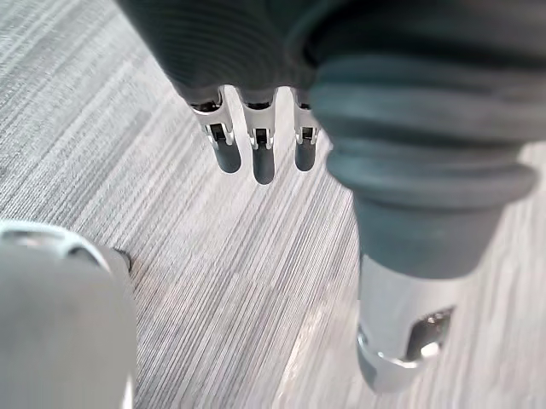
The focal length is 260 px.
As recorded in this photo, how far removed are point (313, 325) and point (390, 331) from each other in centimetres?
56.9

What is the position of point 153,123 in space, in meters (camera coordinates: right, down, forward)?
(-0.246, -0.171, 0.503)

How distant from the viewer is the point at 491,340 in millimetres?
877

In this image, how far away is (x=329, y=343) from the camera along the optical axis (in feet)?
1.983

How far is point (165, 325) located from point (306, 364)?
0.317m

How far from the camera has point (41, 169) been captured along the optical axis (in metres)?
0.422

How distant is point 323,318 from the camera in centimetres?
60.7

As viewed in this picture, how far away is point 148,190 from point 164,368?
324mm

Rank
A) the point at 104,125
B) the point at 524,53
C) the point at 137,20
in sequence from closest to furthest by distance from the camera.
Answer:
1. the point at 524,53
2. the point at 137,20
3. the point at 104,125

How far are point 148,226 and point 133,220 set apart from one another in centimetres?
2.7

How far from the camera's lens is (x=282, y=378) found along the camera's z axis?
549 millimetres

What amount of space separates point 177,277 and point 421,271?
497mm

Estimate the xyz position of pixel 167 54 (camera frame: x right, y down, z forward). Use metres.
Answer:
(-0.032, -0.045, 0.074)

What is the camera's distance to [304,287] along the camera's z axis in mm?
597

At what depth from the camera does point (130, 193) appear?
47.3 centimetres

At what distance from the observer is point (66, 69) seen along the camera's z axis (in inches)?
17.80

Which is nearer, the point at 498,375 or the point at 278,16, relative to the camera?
the point at 278,16

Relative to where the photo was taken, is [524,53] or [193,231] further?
[193,231]

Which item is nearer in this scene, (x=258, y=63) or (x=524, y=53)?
(x=524, y=53)

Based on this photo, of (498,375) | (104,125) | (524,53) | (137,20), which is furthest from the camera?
(498,375)

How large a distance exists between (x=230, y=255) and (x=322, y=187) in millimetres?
283

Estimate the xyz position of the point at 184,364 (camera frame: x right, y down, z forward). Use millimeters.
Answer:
(-177, 283, 477)

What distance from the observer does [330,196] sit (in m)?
0.660
